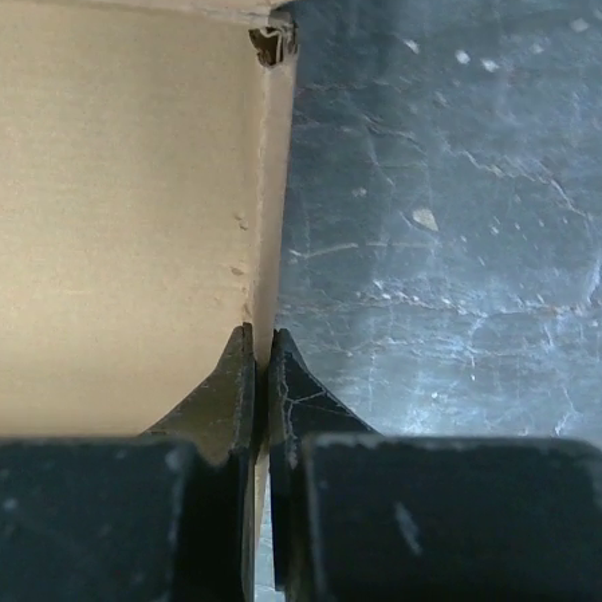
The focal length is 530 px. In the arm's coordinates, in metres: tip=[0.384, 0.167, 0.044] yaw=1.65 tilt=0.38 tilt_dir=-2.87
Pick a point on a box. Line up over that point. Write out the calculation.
Box: pixel (66, 138)
Going straight down, the gripper lands at: (271, 284)
Offset right in the image ≈ -0.059 m
Offset up in the image ≈ 0.050 m
Image right, in the arm's axes = (cos(yaw), sin(yaw)) = (cos(1.65), sin(1.65)) = (-0.079, 0.997)
Image up, in the arm's axes = (-sin(yaw), cos(yaw)) = (-0.997, -0.079)
Move = offset right · image right + offset up · image up = -0.059 · (-0.079, 0.997) + 0.050 · (-0.997, -0.079) = (-0.045, -0.063) m
Target = tip + move = (0.384, 0.167) + (-0.045, -0.063) = (0.339, 0.104) m
Distance to move = √((-0.045)² + (-0.063)²) = 0.077 m
Lined up before the move (within 0.02 m)? 0.077 ≥ 0.02, so no
